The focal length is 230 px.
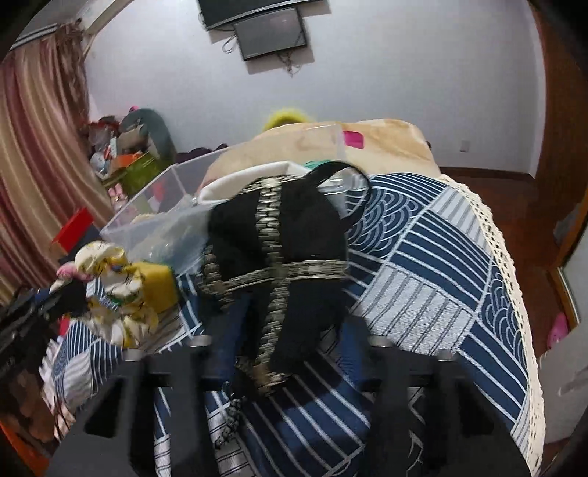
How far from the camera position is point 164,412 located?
11.0cm

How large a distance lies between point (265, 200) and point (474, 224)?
0.612 feet

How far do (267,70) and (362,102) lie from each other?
61.3 cm

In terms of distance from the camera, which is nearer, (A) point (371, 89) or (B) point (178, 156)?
(B) point (178, 156)

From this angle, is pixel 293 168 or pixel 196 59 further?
pixel 196 59

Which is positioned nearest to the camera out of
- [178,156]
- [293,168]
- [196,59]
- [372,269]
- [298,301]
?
[298,301]

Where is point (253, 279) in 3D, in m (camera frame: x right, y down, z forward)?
(-0.016, 0.017, 0.105)

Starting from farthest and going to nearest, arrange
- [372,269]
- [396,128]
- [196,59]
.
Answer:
1. [196,59]
2. [396,128]
3. [372,269]

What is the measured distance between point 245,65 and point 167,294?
1.477m

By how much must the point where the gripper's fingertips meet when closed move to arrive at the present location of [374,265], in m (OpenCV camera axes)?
(0.060, -0.021, 0.023)

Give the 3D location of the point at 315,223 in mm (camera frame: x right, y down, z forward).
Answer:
(13, -9, 102)

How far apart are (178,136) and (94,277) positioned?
1.755 meters

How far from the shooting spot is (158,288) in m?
0.157

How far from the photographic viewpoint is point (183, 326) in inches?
6.64

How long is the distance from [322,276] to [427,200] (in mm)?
144

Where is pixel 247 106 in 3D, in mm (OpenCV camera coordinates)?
(-265, -902, 1283)

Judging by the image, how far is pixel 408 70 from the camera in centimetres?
92.1

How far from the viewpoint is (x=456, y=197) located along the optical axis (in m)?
0.176

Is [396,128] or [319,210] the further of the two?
[396,128]

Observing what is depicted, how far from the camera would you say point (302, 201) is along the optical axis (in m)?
0.104

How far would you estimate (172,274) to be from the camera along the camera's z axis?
6.60 inches

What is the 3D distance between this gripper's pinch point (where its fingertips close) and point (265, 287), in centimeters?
3.3

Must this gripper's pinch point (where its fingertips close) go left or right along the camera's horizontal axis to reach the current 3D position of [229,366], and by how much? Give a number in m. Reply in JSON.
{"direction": "left", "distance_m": 0.021}

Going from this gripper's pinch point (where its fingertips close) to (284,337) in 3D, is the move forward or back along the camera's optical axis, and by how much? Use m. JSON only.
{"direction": "back", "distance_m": 0.033}

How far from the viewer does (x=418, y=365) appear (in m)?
0.061

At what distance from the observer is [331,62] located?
1004 millimetres

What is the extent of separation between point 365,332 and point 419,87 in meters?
1.559
